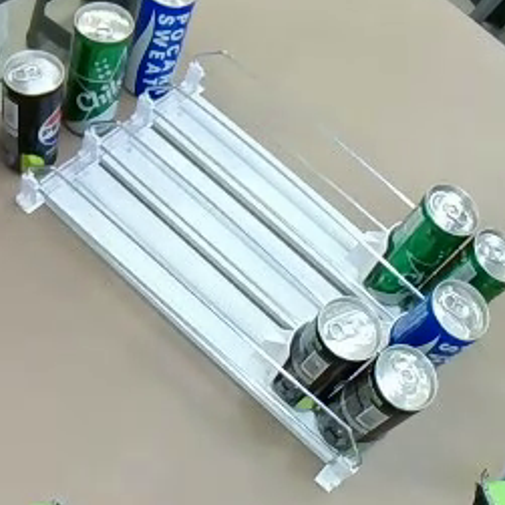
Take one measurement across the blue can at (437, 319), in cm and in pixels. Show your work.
Actual span ≈ 5.1 cm
Edge pixels: (420, 299), (464, 349)
Span in pixels = √((464 − 420)² + (349 − 299)²) = 67 px
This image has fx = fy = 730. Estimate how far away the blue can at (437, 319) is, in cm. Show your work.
Distance from the camera = focal length × actual span / span in pixels = 730 × 5.1 / 67 = 55.6 cm
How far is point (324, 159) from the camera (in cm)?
76.0
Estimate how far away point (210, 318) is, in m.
0.634
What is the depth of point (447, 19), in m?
0.950
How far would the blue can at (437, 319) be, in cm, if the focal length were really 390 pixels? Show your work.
Distance from the camera = focal length × actual span / span in pixels = 390 × 5.1 / 67 = 29.7 cm
